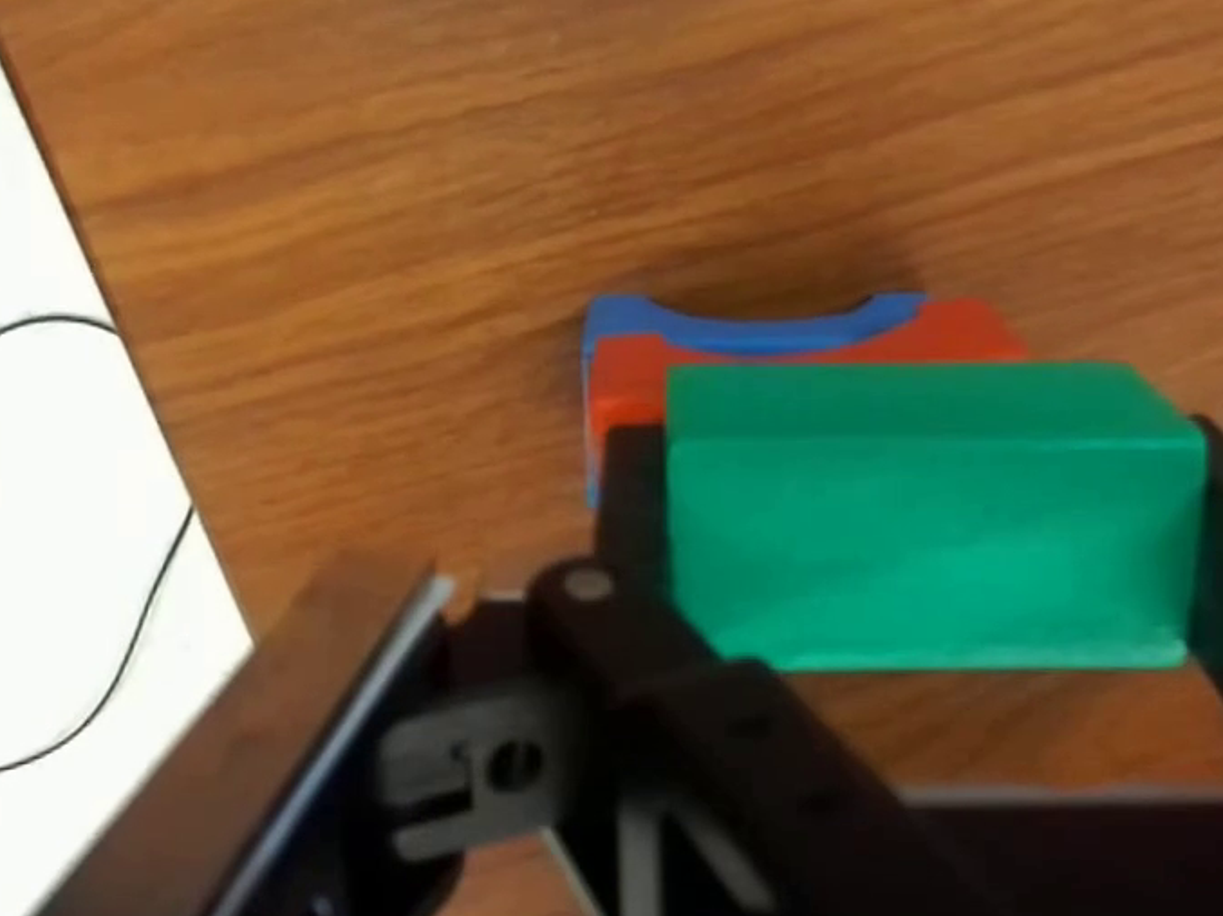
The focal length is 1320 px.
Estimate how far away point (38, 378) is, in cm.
95.7
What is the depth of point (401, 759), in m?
0.109
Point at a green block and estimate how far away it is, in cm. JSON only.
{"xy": [933, 514], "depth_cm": 14.6}
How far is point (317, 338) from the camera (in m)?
0.228
